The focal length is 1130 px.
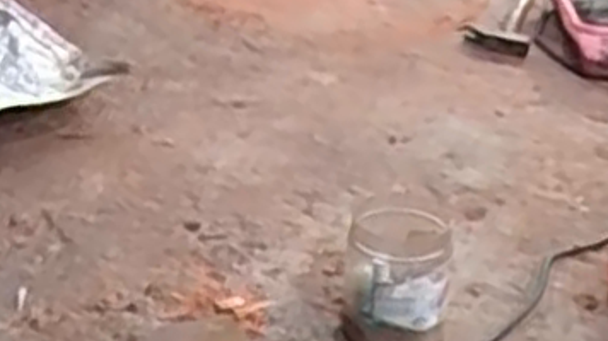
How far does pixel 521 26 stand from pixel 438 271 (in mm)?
802

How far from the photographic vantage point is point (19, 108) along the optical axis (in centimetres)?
124.6

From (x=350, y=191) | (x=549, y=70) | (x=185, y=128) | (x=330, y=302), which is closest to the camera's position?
(x=330, y=302)

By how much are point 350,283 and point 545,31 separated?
68.5 centimetres

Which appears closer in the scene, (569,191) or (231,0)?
(569,191)

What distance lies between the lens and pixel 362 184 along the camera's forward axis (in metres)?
1.20

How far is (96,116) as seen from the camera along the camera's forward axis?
1296 millimetres

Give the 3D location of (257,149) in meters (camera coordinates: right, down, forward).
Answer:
(-0.053, -0.024, 1.282)

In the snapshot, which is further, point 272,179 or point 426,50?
point 426,50

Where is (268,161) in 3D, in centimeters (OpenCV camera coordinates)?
(-3.9, -1.1, 126.3)

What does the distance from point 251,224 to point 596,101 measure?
1.790ft

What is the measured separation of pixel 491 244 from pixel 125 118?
44.9cm

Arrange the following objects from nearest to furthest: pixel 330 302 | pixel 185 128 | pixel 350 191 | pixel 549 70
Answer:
pixel 330 302
pixel 350 191
pixel 185 128
pixel 549 70

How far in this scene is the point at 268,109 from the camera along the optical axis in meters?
1.36

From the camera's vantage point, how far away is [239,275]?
107.4 centimetres

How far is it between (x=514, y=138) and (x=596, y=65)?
0.759 feet

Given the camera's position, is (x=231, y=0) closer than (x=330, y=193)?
No

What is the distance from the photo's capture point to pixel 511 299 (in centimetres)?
107.2

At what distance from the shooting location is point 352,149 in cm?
129.0

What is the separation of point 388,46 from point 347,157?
0.33 m

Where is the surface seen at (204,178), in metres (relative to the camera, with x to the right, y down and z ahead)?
(-0.107, 0.008, 1.216)

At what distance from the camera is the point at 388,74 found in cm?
148.6

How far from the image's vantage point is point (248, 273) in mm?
1078
